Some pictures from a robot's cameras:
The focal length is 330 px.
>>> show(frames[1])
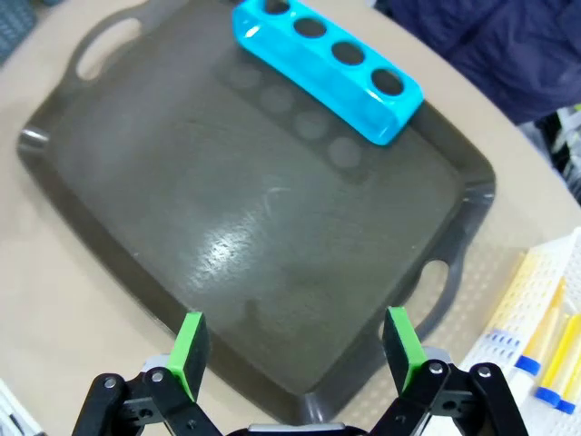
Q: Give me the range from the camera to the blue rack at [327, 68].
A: 9.2 in
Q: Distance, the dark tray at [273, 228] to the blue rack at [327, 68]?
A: 5.3 in
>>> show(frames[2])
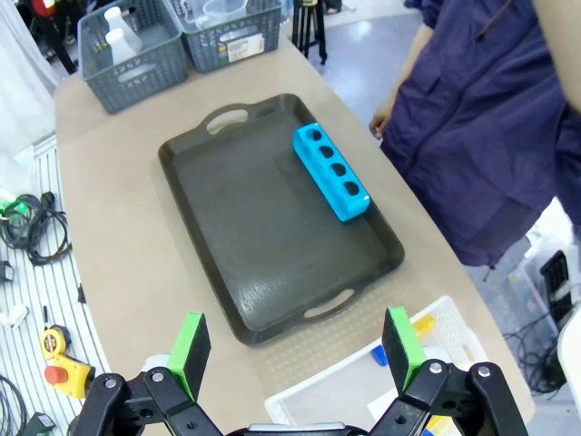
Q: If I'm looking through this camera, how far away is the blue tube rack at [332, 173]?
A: 20.1 in
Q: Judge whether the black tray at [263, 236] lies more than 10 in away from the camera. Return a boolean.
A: true
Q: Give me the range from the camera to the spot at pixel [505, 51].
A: 14.3 in
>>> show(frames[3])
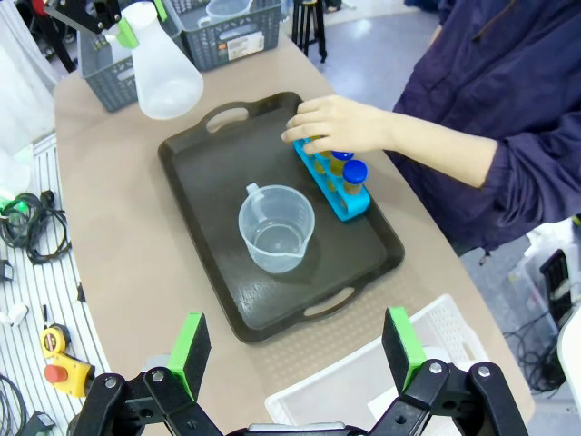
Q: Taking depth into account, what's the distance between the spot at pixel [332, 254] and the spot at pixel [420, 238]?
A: 6.2 in
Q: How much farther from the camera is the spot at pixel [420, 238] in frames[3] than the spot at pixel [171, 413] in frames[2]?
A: 17.6 in
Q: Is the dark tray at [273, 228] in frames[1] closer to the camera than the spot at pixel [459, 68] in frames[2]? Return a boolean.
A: true
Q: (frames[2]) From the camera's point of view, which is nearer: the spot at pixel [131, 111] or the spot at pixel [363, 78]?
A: the spot at pixel [131, 111]
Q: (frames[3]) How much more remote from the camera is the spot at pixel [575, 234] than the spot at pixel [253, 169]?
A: 34.3 in
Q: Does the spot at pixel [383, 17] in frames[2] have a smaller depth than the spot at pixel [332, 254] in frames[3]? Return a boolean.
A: false
